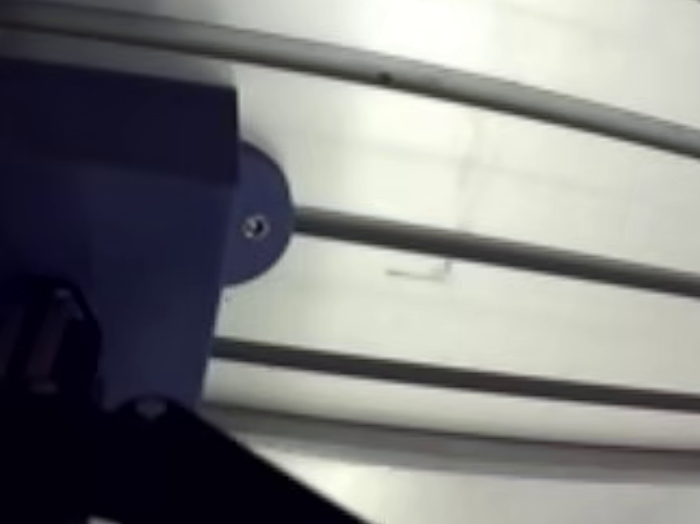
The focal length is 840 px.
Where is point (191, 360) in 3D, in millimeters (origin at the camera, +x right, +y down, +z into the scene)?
(-35, 22, 184)

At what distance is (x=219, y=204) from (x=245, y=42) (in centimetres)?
7.5

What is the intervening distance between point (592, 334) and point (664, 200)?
0.054 m

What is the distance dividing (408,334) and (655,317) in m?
0.093

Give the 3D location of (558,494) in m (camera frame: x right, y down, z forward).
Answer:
(0.083, 0.089, 0.307)

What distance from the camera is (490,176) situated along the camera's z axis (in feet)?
0.821

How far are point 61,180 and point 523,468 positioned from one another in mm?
209

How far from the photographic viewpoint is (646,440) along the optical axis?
0.316 m

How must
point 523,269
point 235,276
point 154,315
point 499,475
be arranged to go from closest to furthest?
point 154,315
point 235,276
point 523,269
point 499,475

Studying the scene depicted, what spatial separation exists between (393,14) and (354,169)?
47 millimetres

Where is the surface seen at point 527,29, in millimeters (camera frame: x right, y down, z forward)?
(53, -66, 230)

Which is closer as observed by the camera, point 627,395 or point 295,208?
point 295,208

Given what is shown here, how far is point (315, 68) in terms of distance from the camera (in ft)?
0.762

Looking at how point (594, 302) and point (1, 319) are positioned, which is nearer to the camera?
point (1, 319)

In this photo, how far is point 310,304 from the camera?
0.865 feet

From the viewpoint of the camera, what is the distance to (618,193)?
260 millimetres

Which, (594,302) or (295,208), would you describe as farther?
(594,302)

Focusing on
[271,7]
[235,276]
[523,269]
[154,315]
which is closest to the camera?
[154,315]

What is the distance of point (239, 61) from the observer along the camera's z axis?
0.737 feet

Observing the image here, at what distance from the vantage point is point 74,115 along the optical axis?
0.183m

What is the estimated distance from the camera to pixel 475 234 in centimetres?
26.4

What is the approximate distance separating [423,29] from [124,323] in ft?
0.382

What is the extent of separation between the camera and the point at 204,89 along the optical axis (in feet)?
0.725
